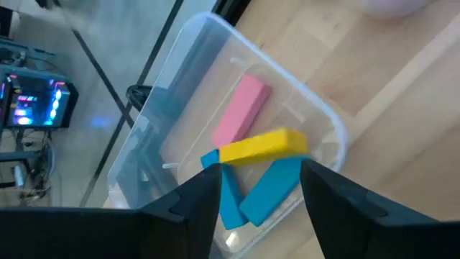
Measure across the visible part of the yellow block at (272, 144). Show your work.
True span ≈ 7.7 cm
Edges: (219, 154), (306, 139)
Span in pixels = √((306 - 219)² + (154 - 139)²) = 88 px
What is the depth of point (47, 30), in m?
3.00
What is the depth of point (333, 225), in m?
0.08
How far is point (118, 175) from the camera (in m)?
0.24
